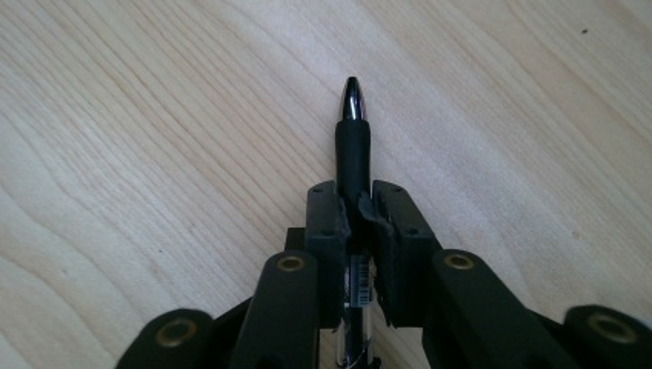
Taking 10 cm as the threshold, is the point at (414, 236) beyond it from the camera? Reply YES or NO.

NO

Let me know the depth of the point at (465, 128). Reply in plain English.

12.2 cm from the camera.

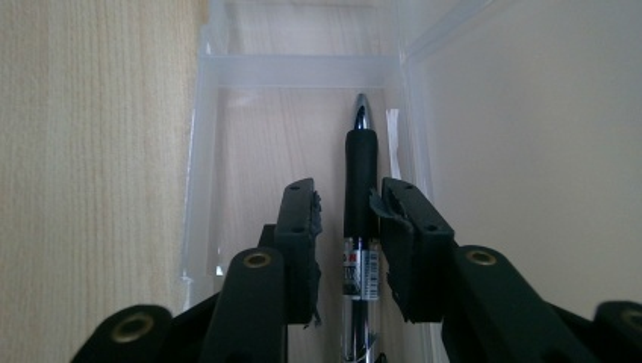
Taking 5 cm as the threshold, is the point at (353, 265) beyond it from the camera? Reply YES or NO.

YES

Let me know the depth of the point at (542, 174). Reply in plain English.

12.8 cm from the camera.

